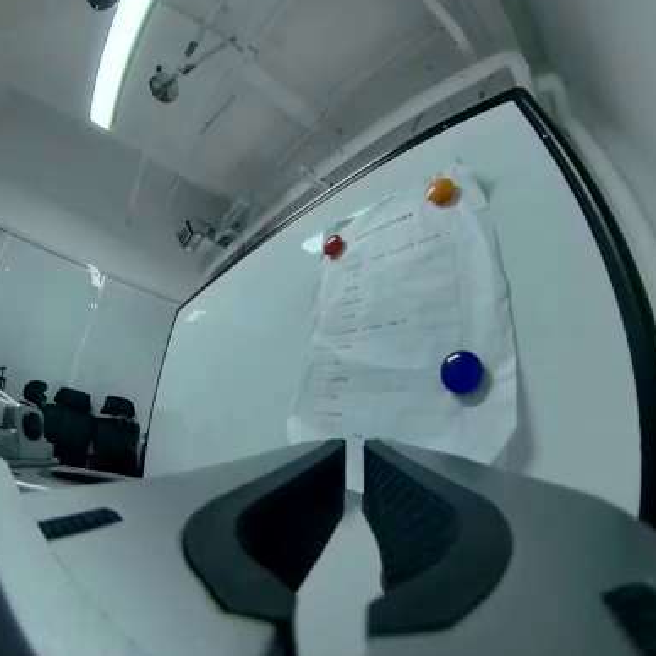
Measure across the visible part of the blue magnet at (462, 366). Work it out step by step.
Actual span ≈ 2.8 cm
Edge pixels: (462, 350), (462, 393)
Span in the image = 393 - 350 = 43 px
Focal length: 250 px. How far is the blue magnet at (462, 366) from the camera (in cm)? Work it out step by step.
Distance = focal length × actual span / span in the image = 250 × 2.8 / 43 = 16.3 cm
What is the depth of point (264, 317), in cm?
38.7
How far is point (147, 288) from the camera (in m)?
2.410
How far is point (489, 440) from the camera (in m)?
0.134
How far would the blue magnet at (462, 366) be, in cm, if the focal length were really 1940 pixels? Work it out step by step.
Distance = focal length × actual span / span in the image = 1940 × 2.8 / 43 = 126.3 cm
